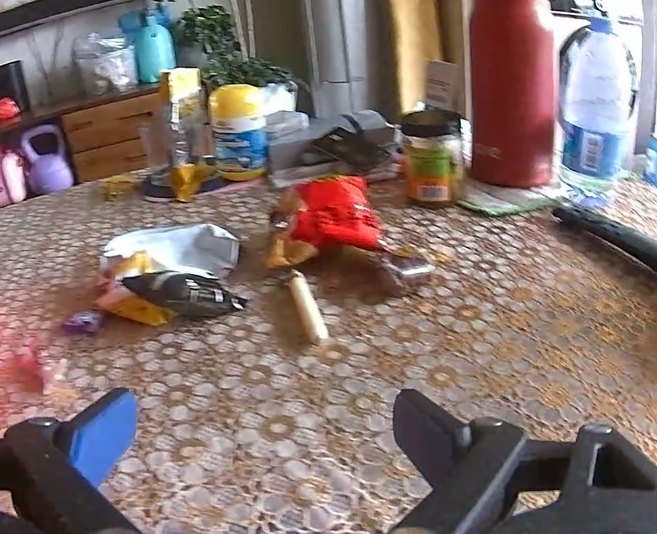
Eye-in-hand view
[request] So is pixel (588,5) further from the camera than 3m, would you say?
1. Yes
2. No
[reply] 2
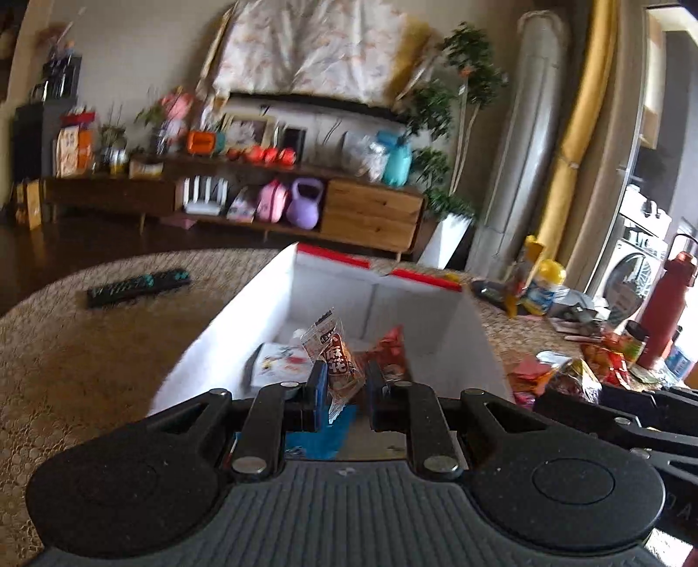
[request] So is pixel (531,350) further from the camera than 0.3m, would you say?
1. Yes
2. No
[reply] 1
